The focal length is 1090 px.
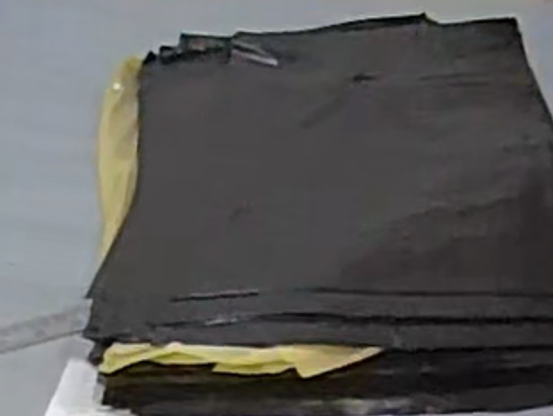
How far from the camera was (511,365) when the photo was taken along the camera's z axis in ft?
2.137

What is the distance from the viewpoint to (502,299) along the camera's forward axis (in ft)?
2.292

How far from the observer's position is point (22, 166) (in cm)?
137.4

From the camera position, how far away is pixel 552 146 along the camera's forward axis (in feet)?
2.797

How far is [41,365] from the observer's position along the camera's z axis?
70.9cm

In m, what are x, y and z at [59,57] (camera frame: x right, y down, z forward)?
(-0.297, -0.205, 1.506)

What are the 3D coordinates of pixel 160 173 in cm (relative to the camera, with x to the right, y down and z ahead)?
(-9.4, -2.8, 89.2)

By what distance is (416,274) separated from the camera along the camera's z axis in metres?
0.722

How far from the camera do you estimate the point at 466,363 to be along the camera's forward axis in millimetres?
651

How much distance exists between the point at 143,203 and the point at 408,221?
0.217 m

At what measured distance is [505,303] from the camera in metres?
0.696

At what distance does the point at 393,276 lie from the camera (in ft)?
2.365

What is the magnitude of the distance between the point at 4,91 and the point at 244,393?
91.2cm

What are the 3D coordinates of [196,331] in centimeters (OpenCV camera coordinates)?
(-4.9, 7.5, 66.2)

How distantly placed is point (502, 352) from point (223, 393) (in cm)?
16.9

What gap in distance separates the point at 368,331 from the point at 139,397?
0.145 m

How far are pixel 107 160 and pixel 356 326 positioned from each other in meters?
0.368
